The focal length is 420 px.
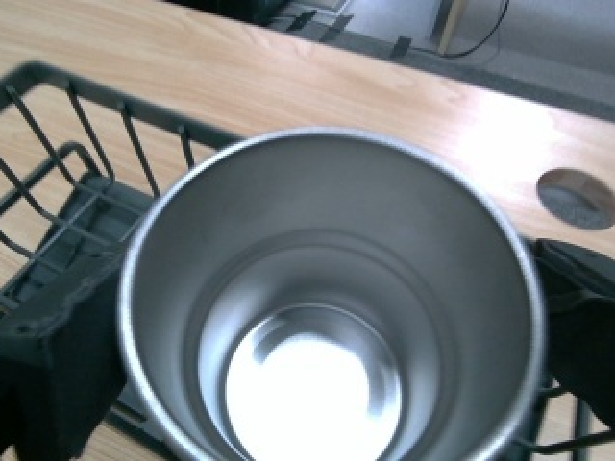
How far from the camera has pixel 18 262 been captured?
0.743ft

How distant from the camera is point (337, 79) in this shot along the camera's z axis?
1.072ft

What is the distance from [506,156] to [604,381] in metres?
0.241

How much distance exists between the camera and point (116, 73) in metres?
0.326

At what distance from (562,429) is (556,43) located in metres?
1.782

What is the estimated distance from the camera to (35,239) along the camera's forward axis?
0.776ft

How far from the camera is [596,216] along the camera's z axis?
0.839 feet

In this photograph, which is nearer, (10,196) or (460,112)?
(10,196)

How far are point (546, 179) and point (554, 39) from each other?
5.466 ft

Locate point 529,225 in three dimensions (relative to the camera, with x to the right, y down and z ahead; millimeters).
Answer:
(132, -3, 249)

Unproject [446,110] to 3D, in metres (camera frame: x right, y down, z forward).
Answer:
(0.102, -0.088, 0.308)

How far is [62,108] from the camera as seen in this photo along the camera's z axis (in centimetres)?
30.2

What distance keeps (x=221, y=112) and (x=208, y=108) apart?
1.1cm

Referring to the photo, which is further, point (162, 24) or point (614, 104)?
point (614, 104)

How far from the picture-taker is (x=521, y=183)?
26.9 centimetres

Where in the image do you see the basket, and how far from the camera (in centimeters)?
(12, 145), 27.8 centimeters

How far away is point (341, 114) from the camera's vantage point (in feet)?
0.996

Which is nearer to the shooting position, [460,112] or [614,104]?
[460,112]

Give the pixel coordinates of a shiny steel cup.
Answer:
(327, 317)
